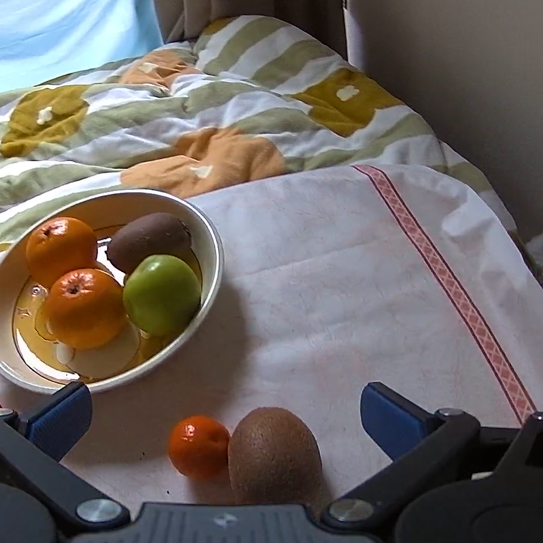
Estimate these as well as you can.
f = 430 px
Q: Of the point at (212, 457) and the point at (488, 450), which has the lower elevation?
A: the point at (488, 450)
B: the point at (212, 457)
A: B
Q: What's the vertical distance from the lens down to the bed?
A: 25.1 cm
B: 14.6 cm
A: A
